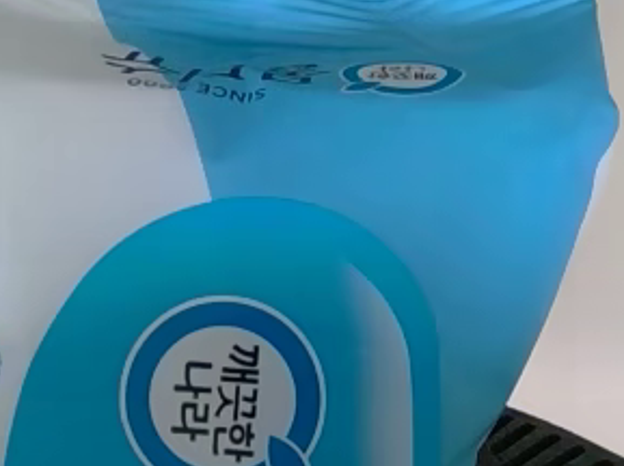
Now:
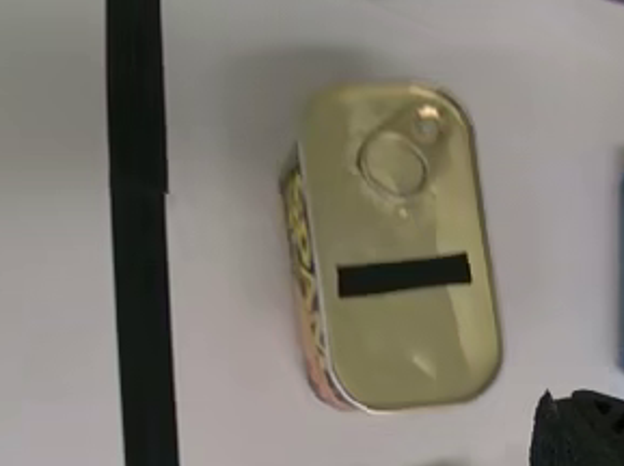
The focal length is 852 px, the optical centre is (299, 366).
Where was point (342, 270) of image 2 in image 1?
out of view
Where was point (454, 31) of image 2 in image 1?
out of view
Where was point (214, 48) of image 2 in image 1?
out of view
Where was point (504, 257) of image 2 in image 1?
out of view
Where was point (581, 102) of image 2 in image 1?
out of view
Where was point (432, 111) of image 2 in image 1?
out of view
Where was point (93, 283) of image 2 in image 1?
out of view
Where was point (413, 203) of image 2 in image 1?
out of view
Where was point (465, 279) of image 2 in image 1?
out of view
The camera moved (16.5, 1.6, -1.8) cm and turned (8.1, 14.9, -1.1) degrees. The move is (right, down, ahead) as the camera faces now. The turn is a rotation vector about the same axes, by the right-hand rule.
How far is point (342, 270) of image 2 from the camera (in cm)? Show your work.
Match in image 1: out of view, so can't triangulate
Depth ≈ 25.6 cm
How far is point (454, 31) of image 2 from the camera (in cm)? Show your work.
Match in image 1: out of view, so can't triangulate
Depth ≈ 31.8 cm
